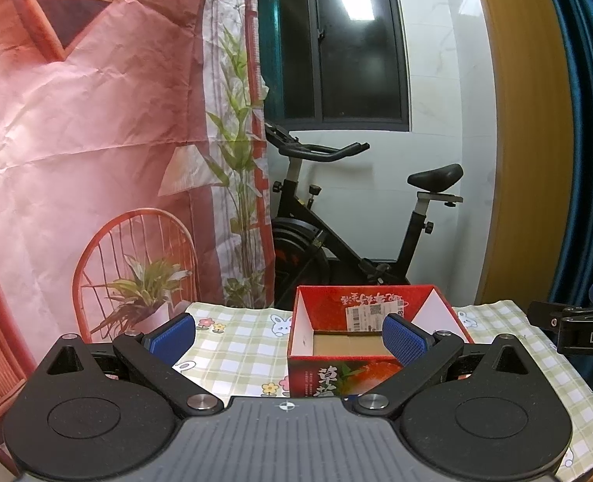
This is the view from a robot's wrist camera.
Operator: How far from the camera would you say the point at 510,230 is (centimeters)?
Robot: It's about 76.4 centimeters away.
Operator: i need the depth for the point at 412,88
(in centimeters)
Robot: I'd say 124.6 centimeters.
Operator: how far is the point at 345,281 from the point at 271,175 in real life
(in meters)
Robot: Approximately 0.617 meters.
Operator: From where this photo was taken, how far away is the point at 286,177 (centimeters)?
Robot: It's roughly 129.7 centimeters from the lens.
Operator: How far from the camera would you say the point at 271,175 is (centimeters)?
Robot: About 133.9 centimeters from the camera.
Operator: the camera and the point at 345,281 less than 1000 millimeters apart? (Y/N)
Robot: N
